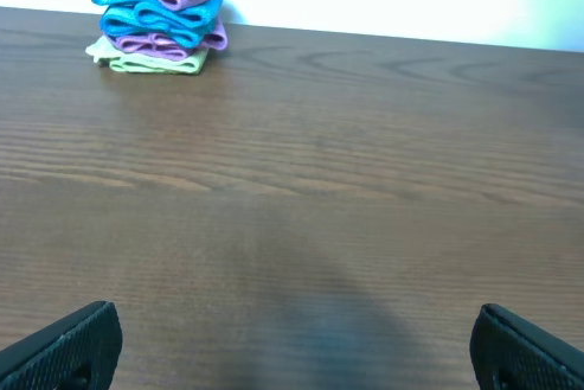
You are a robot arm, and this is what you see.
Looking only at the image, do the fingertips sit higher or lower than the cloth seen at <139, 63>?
lower

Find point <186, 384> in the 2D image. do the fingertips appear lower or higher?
higher

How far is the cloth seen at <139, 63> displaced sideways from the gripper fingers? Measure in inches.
6.9 inches to the left

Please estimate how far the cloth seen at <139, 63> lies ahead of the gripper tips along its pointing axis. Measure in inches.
15.1 inches

